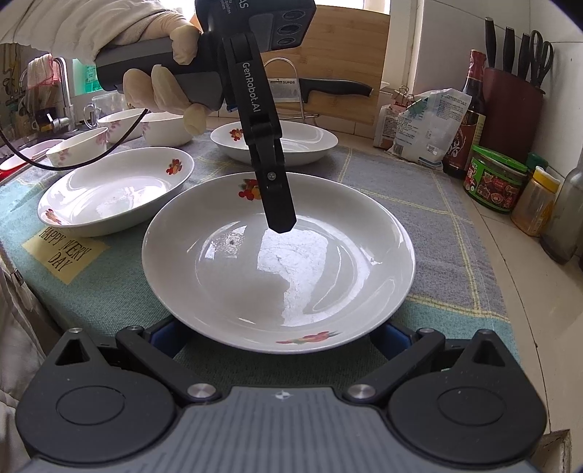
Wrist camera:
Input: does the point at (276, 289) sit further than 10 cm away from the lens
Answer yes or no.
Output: yes
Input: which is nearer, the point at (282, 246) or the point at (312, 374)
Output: the point at (312, 374)
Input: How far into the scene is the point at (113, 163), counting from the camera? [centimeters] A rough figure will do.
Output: approximately 28 cm
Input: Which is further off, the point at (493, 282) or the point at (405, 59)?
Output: the point at (405, 59)
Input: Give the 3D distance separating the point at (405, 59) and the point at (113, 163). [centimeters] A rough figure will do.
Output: approximately 63 cm
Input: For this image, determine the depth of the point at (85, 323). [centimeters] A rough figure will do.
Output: approximately 14 cm
